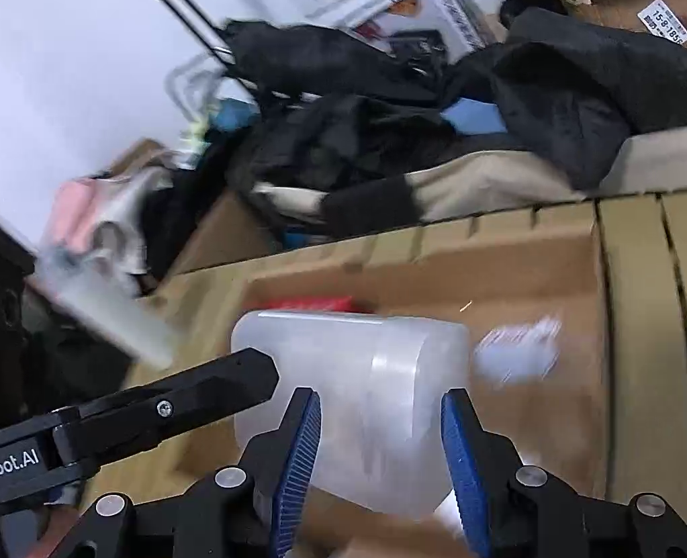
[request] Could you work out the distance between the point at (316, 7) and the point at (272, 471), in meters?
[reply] roughly 0.921 meters
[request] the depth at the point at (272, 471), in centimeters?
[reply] roughly 7.8 centimeters
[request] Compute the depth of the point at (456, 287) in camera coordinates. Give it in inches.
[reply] roughly 12.2 inches
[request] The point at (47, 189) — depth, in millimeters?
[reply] roughly 1390 millimeters
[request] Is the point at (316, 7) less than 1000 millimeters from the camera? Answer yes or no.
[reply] yes
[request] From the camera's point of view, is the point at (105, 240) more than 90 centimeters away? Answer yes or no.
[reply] no
